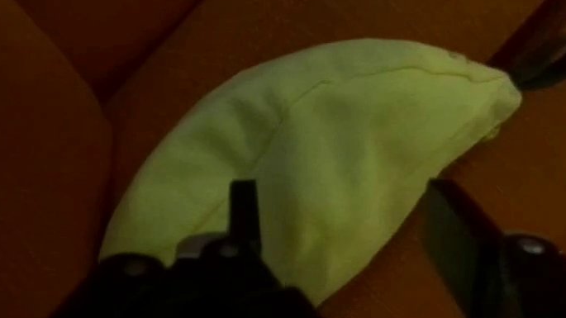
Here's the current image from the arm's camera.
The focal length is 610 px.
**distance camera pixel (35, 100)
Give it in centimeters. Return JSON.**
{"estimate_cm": 22.9}

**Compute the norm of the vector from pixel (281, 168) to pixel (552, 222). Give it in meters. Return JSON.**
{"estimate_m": 0.170}

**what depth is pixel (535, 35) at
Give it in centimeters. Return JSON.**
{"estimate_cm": 28.4}

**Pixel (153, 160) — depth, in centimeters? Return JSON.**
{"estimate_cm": 19.7}

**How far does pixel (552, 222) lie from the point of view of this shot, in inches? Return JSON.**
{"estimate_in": 11.8}

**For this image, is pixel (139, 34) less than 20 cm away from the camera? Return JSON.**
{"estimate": false}

